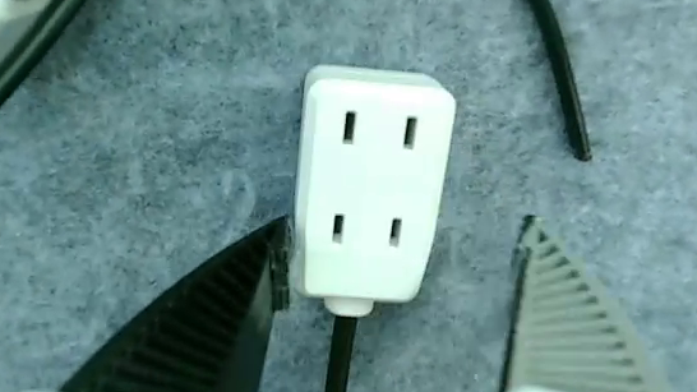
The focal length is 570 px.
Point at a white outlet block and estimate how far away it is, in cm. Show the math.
Location: (374, 199)
Edge pixels: (357, 317), (382, 71)
Apparent size = √((382 - 357)² + (317 - 71)²) = 247 px
True size ≈ 5.2 cm
Depth = focal length × true size / apparent size = 570 × 5.2 / 247 = 12.0 cm
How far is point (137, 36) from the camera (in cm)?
12.4
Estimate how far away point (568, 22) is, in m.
0.124
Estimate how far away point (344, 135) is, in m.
0.112
